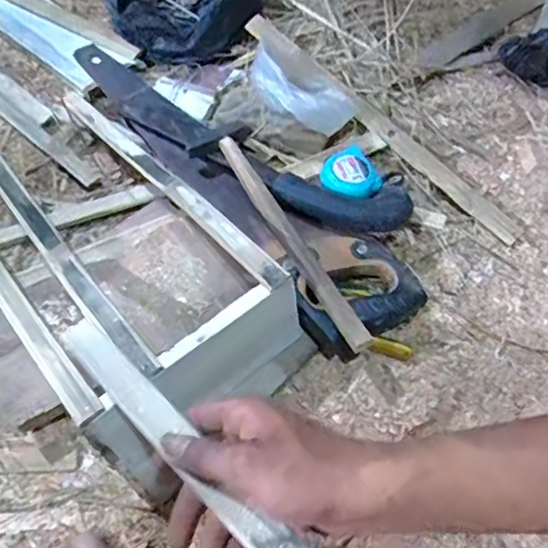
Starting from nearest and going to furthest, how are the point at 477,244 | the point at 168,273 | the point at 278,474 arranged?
the point at 278,474 → the point at 168,273 → the point at 477,244

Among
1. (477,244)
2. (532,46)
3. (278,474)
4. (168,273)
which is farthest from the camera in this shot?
(532,46)

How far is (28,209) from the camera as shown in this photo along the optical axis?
548 mm

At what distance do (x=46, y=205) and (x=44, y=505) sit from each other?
31.1 centimetres

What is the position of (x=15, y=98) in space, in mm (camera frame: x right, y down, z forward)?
(-310, -211, 672)

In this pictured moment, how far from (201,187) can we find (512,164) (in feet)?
1.240

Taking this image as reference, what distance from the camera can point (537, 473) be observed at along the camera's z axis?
0.294m

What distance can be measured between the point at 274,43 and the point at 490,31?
14.37 inches

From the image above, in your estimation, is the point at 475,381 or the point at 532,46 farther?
the point at 532,46

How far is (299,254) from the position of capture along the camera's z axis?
0.524 m

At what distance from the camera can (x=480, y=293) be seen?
0.588m

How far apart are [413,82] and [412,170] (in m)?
0.145

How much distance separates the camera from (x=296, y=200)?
568 mm

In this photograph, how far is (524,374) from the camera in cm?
56.5

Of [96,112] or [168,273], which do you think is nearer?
[168,273]

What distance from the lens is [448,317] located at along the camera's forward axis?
0.569 m

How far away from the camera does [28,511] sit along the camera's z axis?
464mm

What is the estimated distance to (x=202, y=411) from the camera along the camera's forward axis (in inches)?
14.04

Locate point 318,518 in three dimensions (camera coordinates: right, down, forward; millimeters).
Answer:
(23, 128, 293)

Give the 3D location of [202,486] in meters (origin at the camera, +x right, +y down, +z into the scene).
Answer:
(-0.042, 0.126, 0.330)

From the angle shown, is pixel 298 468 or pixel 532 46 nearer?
pixel 298 468

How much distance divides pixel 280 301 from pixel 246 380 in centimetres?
8.1
